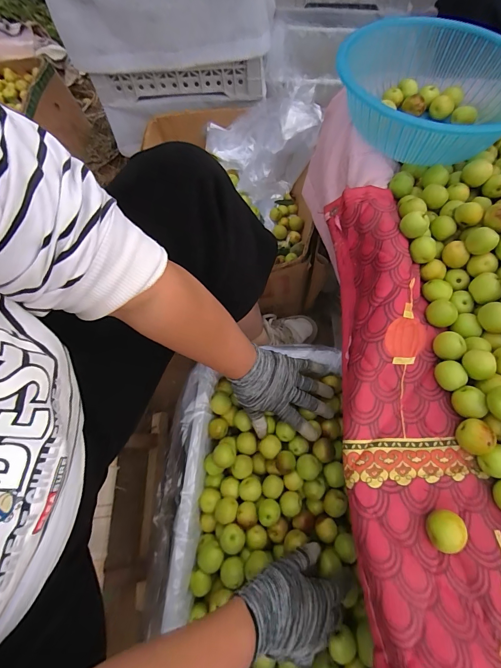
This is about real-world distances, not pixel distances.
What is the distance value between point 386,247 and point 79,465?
40.4 centimetres

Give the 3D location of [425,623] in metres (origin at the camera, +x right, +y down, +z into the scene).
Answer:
(0.142, 0.230, 0.271)

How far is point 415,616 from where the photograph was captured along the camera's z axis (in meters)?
0.274

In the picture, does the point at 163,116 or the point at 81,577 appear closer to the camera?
the point at 81,577

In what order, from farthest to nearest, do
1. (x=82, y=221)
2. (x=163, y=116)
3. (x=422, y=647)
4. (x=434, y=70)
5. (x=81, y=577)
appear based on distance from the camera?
(x=163, y=116) > (x=434, y=70) > (x=81, y=577) > (x=422, y=647) > (x=82, y=221)

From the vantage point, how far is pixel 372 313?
374 mm

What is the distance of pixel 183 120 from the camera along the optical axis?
2.671 ft

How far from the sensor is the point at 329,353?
0.522m

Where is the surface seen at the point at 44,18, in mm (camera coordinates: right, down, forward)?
(-926, -1439, 1429)

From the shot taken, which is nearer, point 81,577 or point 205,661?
point 205,661

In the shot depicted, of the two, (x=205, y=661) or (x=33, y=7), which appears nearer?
(x=205, y=661)

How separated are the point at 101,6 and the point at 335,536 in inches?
42.10

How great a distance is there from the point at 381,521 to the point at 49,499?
27.5cm

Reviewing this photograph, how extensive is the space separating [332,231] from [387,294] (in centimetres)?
13.9

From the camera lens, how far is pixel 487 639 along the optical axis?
270 millimetres

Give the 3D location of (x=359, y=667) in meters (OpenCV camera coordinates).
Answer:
(0.133, 0.395, 0.415)

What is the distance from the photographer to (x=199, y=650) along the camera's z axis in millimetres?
284

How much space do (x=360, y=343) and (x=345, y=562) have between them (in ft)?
0.971

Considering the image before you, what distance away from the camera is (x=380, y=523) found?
31.3 centimetres

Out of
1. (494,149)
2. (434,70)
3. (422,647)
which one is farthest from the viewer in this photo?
(434,70)

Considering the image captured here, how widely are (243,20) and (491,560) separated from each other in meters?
0.936

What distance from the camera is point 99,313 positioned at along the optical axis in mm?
279

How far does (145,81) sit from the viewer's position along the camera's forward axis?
2.570ft
